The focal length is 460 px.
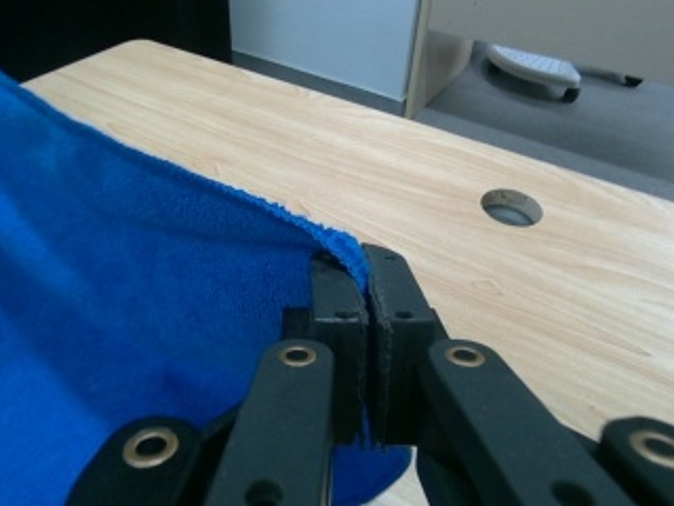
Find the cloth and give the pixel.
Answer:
[57, 317]

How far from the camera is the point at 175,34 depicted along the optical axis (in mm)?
1316

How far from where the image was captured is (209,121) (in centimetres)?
47.1

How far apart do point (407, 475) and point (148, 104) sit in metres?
0.450

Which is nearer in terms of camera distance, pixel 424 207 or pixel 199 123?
pixel 424 207

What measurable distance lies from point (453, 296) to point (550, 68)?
1.742 m

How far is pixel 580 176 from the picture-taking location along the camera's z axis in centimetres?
42.6

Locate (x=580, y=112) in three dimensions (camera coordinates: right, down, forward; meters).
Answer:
(0.884, -0.511, 1.706)

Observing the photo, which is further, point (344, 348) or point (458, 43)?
point (458, 43)

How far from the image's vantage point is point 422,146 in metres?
0.453

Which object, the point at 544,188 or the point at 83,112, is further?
the point at 83,112

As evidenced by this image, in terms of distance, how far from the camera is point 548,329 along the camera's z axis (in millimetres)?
302

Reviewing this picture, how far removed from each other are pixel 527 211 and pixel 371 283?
0.332 meters

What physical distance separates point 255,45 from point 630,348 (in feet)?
5.948

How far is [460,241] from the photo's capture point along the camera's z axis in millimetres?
357

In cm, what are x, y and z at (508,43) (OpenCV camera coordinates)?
(49.8, -61.1, 135.3)

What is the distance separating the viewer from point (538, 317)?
1.014ft

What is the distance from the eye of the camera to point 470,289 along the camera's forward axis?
1.060ft
